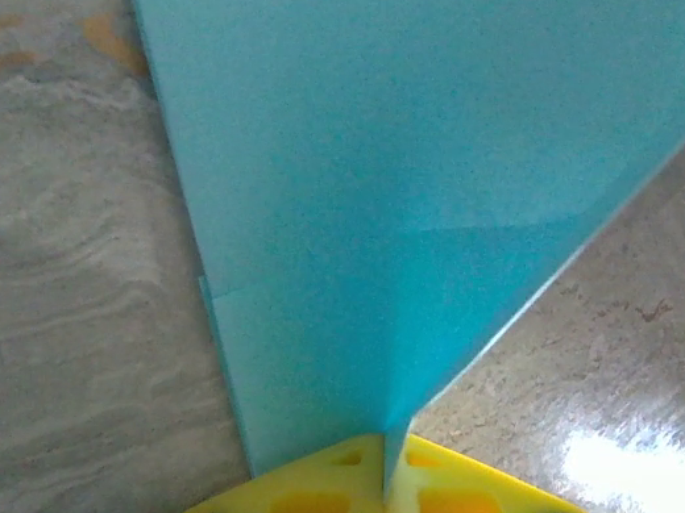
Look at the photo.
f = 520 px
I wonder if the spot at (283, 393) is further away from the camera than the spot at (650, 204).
No
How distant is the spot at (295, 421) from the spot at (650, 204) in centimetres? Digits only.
9.5
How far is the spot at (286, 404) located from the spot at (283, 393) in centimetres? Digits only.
0.2
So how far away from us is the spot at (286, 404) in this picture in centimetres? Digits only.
8.1
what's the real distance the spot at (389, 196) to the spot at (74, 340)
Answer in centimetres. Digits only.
4.8
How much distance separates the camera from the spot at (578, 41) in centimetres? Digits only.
9.5
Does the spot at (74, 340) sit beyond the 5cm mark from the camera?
Yes
